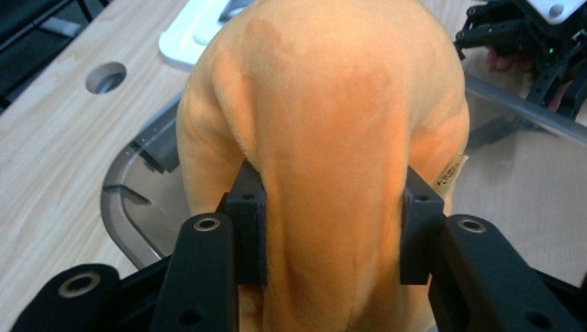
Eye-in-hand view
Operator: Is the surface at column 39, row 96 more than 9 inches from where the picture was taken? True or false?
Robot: true
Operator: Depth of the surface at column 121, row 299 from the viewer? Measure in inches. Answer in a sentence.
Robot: Seen from the camera, the surface at column 121, row 299 lies at a depth of 2.4 inches.
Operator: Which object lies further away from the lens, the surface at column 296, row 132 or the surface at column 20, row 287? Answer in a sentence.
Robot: From the camera's viewpoint, the farther of the surface at column 296, row 132 and the surface at column 20, row 287 is the surface at column 20, row 287.
